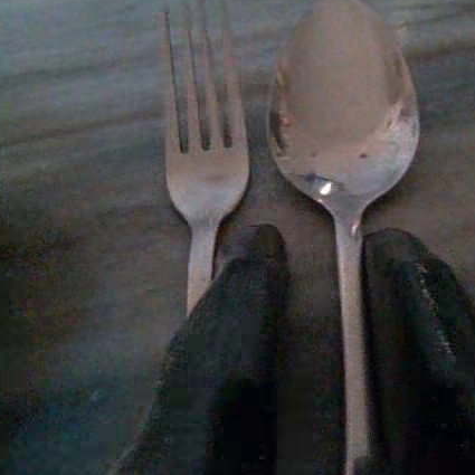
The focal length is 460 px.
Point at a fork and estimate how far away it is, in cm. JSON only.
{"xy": [206, 165], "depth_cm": 11.1}
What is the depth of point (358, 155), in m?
0.118
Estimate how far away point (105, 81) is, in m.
0.139
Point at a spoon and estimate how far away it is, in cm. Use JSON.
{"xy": [342, 132], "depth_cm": 12.0}
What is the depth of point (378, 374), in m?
0.084
